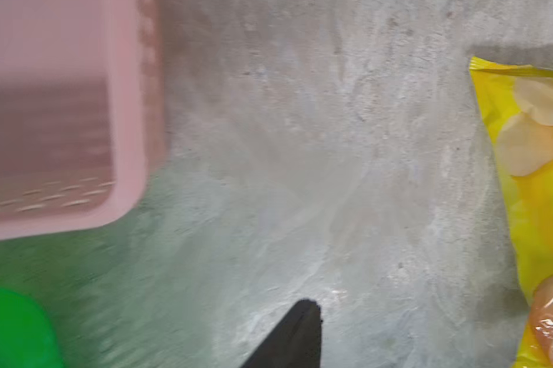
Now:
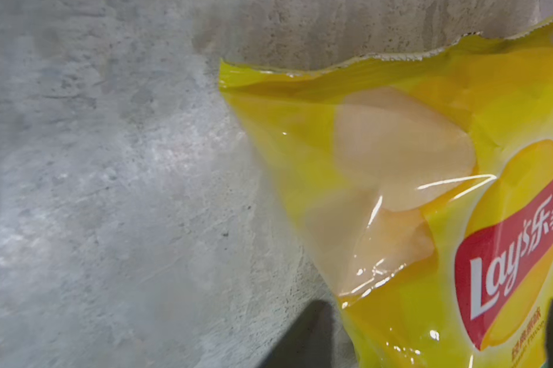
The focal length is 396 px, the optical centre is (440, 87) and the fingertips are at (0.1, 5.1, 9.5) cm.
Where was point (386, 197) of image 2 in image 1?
[537, 115]
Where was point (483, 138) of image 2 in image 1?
out of view
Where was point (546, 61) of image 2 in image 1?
out of view
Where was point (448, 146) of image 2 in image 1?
out of view
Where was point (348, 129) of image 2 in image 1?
[519, 85]
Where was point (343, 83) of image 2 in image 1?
[521, 66]
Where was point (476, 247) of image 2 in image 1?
out of view
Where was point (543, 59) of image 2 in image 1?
out of view
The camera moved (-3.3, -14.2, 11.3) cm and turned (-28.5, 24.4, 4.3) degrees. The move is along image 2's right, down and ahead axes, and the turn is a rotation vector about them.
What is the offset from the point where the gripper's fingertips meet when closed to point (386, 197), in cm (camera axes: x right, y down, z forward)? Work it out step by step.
In image 1: (537, 115)
Lens distortion: small
Corrected for the turn = (537, 115) rotated by (28.5, -24.4, -4.3) degrees = (357, -97)
Disparity in y = -97 − 197 = -294 px
Pixels from centre = -97 − 87 = -184 px
Depth = (focal length × move down − pixels from centre × move ahead) / disparity = (396 × (-14.2) − (-184) × 11.3) / (-294) = (-5623.2 − (-2079.2)) / (-294) = -3544 / (-294) = 12.1 cm
Right of the camera ≈ -1.6 cm
Down from the camera ≈ 3.1 cm
Offset = (right, down, depth) − fingertips = (-1.6, 3.1, 12.1) − (0.1, 5.1, 9.5) = (-1.7, -2.0, 2.6) cm
If I closed now, would that point be between the fingertips? no
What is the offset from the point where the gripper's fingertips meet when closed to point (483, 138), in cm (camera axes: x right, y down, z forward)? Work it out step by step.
In image 1: out of view, so can't triangulate
Depth ≈ 13.0 cm
Right of the camera = (x − centre x) × depth / focal length = (483 − 440) × 13.0 / 396 = 1.4 cm
Down from the camera = (y − centre y) × depth / focal length = (138 − 87) × 13.0 / 396 = 1.7 cm
Offset = (right, down, depth) − fingertips = (1.4, 1.7, 13.0) − (0.1, 5.1, 9.5) = (1.3, -3.4, 3.5) cm
If I closed now, would that point be between the fingertips? no
